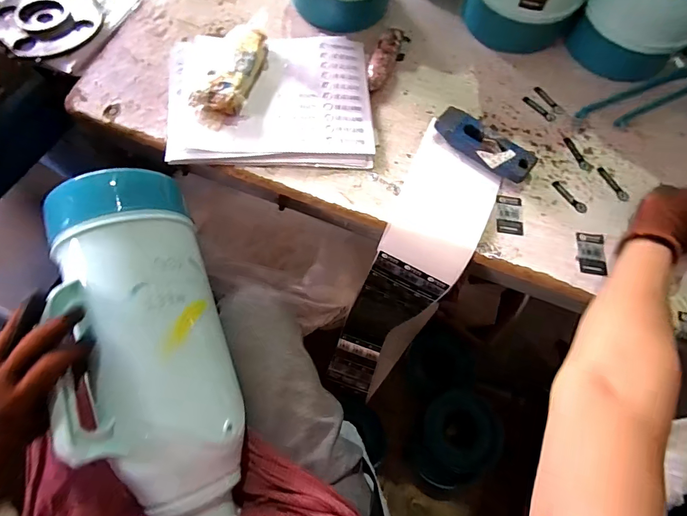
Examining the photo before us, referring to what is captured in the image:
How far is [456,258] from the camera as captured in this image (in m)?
0.48

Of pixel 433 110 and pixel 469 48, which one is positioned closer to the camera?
pixel 433 110

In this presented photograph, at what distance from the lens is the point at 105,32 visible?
0.56m

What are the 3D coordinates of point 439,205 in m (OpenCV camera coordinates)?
(0.119, -0.064, 0.498)

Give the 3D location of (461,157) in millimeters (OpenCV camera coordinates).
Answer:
(154, -132, 533)

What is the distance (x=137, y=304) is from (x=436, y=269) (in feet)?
1.12

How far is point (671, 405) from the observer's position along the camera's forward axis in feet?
0.95

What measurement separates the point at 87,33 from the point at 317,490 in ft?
2.29

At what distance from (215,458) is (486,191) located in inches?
17.39

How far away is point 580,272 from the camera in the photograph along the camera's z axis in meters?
0.47

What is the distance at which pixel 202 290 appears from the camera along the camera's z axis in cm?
43.2

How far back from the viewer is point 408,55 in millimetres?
611

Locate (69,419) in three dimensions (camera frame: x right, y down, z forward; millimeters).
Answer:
(-241, 142, 317)

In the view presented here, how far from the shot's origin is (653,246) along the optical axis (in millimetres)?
402

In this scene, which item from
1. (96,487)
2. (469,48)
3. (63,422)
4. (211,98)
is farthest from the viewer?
(469,48)

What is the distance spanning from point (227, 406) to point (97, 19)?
1.939 feet

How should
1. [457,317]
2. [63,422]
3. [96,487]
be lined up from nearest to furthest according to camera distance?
[63,422] < [96,487] < [457,317]

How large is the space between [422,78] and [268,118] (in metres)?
0.24

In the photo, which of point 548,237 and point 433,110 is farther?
point 433,110

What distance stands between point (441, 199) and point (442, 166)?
5.2 centimetres

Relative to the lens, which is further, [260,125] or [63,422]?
[260,125]

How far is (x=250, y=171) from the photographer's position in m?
0.49

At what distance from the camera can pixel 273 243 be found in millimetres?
755
